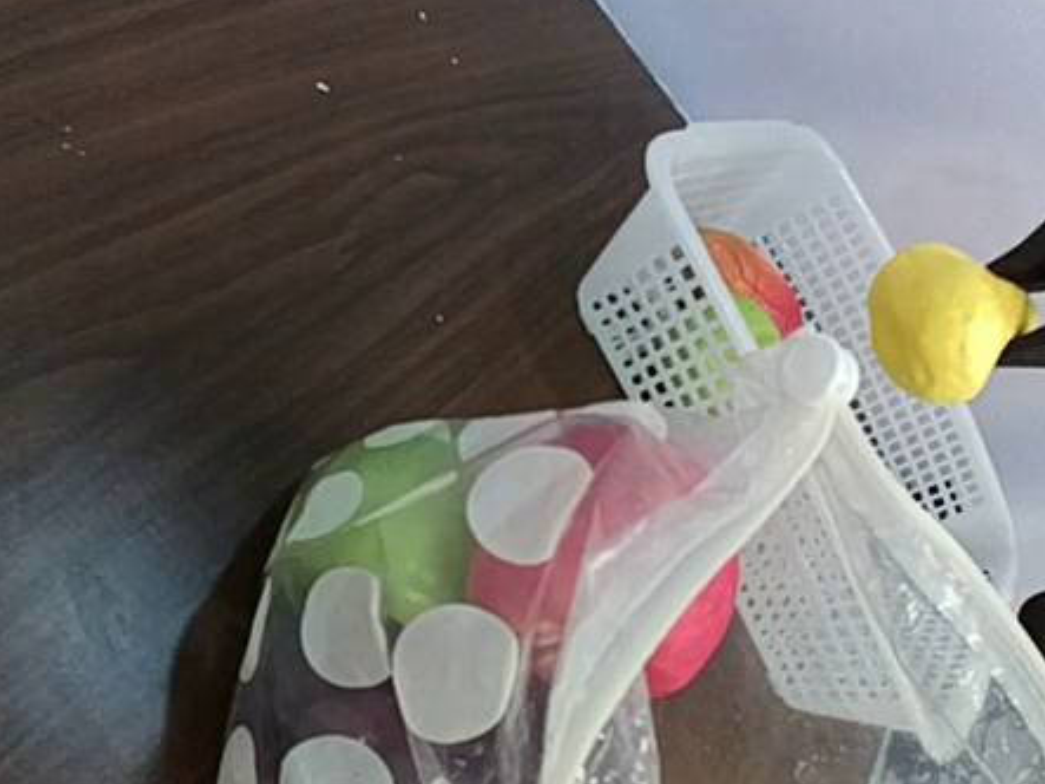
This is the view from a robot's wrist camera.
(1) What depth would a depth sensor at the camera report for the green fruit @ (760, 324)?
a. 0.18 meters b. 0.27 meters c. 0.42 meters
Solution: c
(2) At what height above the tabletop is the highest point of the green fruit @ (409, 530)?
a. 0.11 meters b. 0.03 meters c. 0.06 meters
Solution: a
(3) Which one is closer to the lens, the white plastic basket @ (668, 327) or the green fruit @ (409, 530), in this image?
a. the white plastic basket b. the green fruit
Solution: b
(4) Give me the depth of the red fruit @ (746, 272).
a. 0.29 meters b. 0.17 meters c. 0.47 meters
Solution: c
